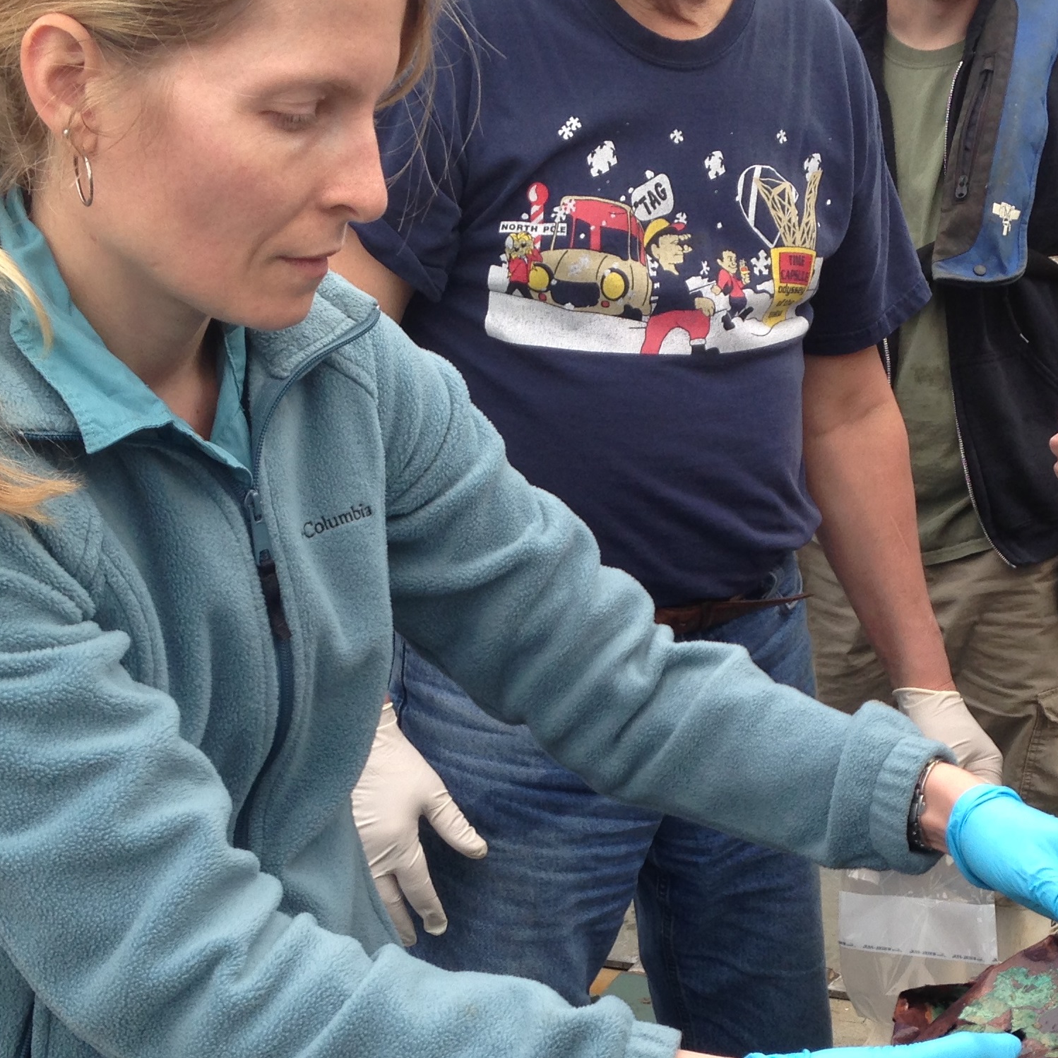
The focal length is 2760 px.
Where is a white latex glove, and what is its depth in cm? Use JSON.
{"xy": [397, 830], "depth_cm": 207.3}
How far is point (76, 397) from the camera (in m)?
1.55
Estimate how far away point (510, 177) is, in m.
2.07
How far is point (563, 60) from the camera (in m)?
2.07
